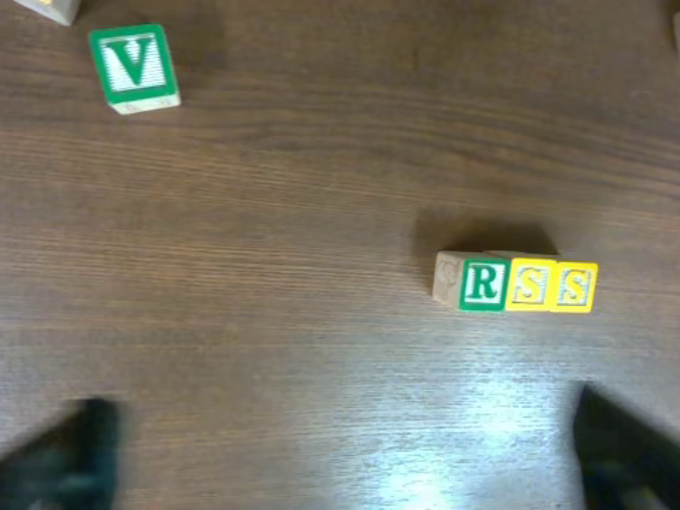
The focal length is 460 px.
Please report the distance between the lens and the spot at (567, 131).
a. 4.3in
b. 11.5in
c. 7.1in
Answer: b
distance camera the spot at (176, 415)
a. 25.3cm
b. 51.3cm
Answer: a
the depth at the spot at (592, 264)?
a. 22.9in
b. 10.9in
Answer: b
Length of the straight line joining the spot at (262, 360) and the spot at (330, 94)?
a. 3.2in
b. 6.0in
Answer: b
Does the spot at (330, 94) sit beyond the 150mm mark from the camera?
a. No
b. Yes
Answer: b
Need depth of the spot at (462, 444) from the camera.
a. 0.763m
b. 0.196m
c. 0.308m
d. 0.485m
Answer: c
